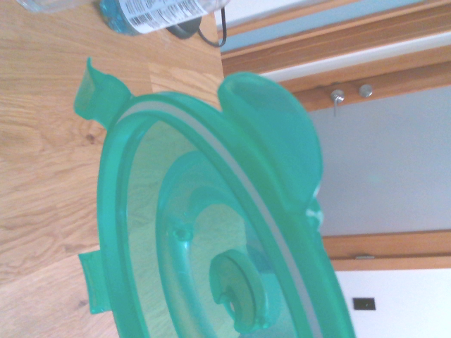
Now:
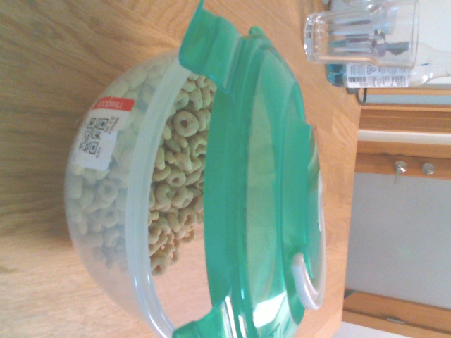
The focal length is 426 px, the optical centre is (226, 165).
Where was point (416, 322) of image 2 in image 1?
[387, 251]
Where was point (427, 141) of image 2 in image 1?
[357, 63]
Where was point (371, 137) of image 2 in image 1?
[300, 73]
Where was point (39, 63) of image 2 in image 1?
out of view
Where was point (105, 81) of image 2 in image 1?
out of view
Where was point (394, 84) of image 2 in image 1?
[187, 16]
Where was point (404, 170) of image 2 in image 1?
[342, 99]
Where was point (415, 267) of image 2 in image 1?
[374, 197]
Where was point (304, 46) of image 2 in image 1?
out of view
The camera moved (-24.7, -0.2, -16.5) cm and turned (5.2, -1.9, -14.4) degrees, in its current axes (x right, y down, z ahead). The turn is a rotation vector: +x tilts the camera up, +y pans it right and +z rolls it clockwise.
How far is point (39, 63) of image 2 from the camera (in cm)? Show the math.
Same point in image 1: out of view, so can't triangulate
Depth by eye ≈ 21.7 cm
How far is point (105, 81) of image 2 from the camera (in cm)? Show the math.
Same point in image 1: out of view, so can't triangulate
Depth by eye ≈ 25.8 cm
